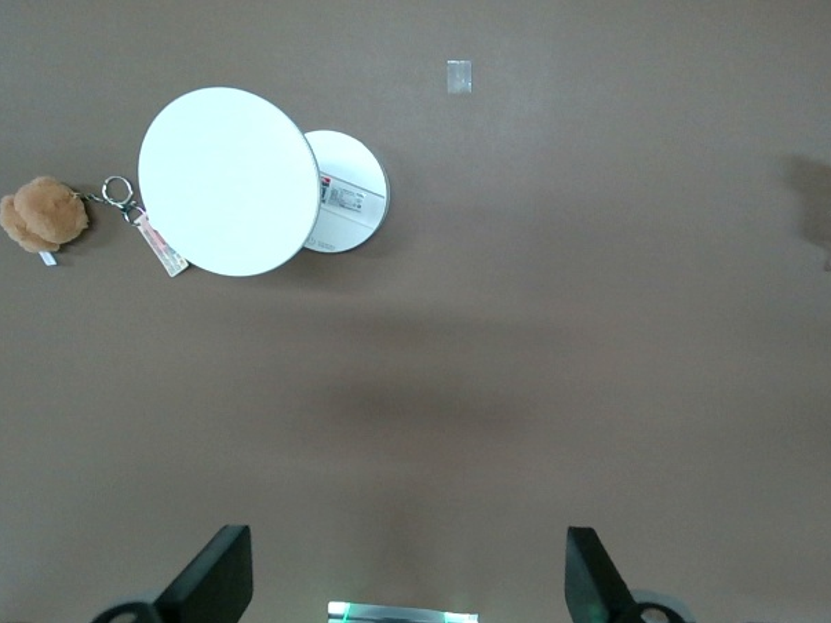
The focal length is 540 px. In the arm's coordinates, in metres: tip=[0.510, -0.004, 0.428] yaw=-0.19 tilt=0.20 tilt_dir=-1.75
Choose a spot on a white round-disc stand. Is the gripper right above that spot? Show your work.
White round-disc stand: at (229, 181)
Going straight down, the gripper lands at: (432, 279)
Offset right in the picture ≈ -0.124 m
Offset up in the picture ≈ 0.109 m
Picture right, in the arm's axes = (cos(yaw), sin(yaw)) = (cos(-0.19), sin(-0.19)) = (0.982, -0.189)
Picture up, in the arm's axes = (-sin(yaw), cos(yaw)) = (0.189, 0.982)
Move = offset right × picture right + offset up × picture up = -0.124 × (0.982, -0.189) + 0.109 × (0.189, 0.982) = (-0.101, 0.130) m
Goal = tip + move = (0.510, -0.004) + (-0.101, 0.130) = (0.409, 0.126) m
Distance to move = √((-0.101)² + 0.130²) = 0.165 m
Lined up (within 0.02 m)? 0.165 ≥ 0.02, so no
